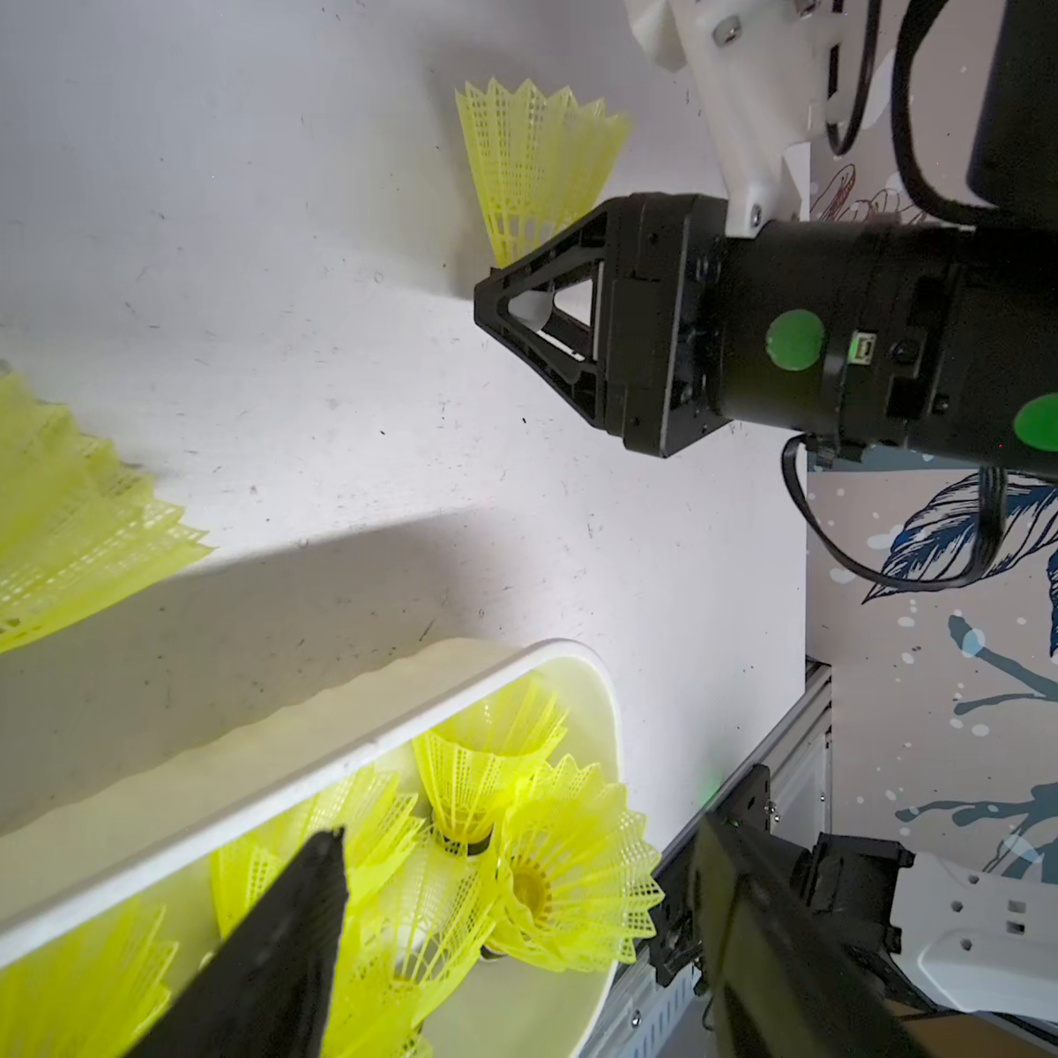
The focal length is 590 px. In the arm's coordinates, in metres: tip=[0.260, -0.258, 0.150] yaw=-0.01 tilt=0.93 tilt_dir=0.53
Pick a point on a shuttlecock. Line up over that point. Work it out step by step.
Shuttlecock: pixel (546, 145)
Going straight down, the gripper lands at: (202, 682)
Offset right in the image ≈ 0.092 m
Offset up in the image ≈ 0.167 m
Image right, in the arm's axes = (cos(yaw), sin(yaw)) = (cos(-0.01), sin(-0.01)) = (1.000, -0.010)
Image up, in the arm's axes = (-sin(yaw), cos(yaw)) = (0.010, 1.000)
Move = offset right * image right + offset up * image up = 0.092 * (1.000, -0.010) + 0.167 * (0.010, 1.000) = (0.094, 0.166) m
New position = tip + move = (0.260, -0.258) + (0.094, 0.166) = (0.354, -0.092) m
Length of the move = sqrt(0.094^2 + 0.166^2) = 0.191 m
Already lined up (within 0.02 m)? 0.191 >= 0.02, so no
